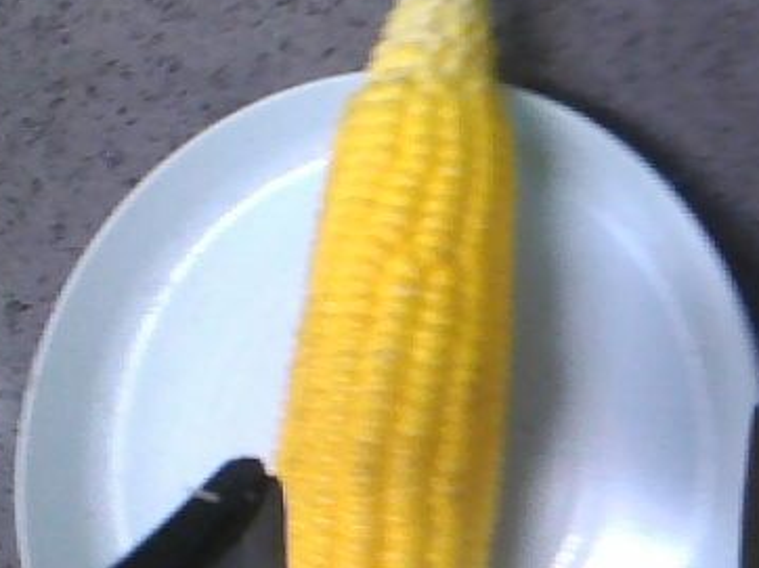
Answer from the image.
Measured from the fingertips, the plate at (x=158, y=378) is 18cm away.
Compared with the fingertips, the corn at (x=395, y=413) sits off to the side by 2cm left.
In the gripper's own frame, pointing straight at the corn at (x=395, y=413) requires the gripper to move down.
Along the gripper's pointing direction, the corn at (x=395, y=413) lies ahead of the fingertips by 8cm.
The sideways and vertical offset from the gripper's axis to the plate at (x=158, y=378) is 9cm left and 6cm down.
